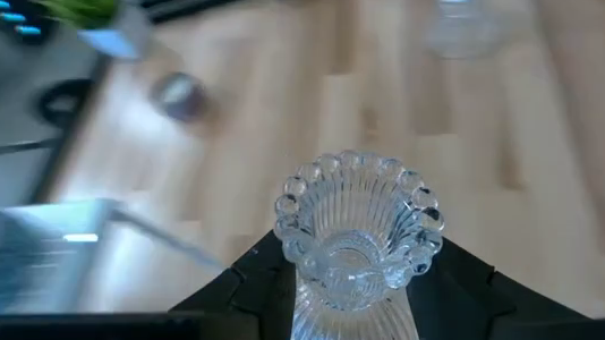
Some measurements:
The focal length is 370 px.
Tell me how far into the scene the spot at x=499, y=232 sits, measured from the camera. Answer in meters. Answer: 0.278 m
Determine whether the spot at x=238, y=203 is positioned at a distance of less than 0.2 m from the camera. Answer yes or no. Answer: No
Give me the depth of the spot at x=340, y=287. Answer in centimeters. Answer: 9.3 cm
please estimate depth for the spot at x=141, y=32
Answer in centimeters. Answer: 60.3 cm
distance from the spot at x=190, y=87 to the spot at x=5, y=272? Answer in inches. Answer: 12.4 in
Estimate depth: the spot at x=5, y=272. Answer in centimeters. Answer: 19.8 cm
